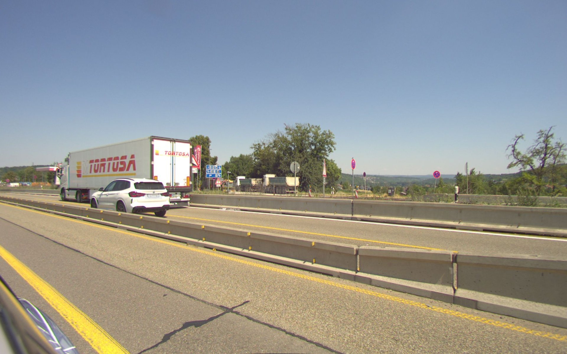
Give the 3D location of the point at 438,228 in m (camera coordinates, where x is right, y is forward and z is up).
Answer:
(5.48, 10.13, -1.77)

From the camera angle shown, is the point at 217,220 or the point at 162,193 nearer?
the point at 162,193

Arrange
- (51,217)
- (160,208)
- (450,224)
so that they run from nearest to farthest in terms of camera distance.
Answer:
(450,224), (160,208), (51,217)

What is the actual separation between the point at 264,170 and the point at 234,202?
5051 cm

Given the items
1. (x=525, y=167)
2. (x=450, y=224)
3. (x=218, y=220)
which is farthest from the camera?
(x=525, y=167)

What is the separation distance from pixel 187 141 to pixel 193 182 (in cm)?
231

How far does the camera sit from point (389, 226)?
1080 cm

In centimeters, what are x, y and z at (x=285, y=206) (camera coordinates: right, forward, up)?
(29, 1412, -140)

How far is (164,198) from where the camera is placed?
1117 centimetres

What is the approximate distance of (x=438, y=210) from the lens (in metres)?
9.98

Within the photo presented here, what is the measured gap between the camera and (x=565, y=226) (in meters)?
8.11

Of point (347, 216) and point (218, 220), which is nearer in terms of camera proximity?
point (347, 216)

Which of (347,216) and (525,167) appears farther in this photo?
(525,167)

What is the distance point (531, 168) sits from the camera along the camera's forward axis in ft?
124

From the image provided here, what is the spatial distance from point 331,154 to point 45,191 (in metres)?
52.0

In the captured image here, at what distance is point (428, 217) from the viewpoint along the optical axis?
1017cm

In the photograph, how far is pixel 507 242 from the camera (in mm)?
7824

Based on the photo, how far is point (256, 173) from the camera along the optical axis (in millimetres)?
70357

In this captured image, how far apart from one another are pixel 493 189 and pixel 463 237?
41.3 m

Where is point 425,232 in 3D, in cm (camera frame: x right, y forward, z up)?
(480, 966, -180)

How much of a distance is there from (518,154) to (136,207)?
45277mm

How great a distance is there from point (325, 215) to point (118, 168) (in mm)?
13673

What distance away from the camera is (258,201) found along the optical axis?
1520cm
